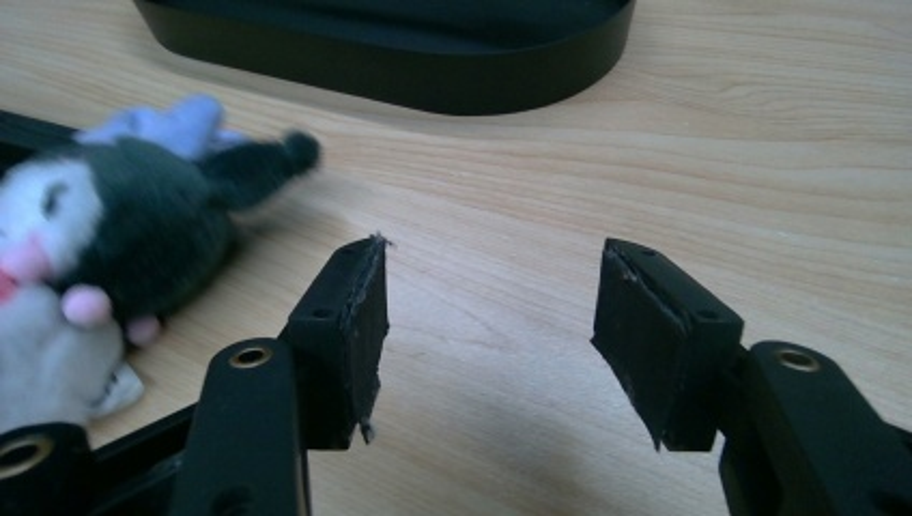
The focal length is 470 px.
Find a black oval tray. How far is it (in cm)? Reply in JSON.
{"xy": [442, 56], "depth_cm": 18.9}
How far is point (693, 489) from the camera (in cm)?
11.6
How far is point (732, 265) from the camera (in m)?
0.154
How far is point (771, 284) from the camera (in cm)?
14.9
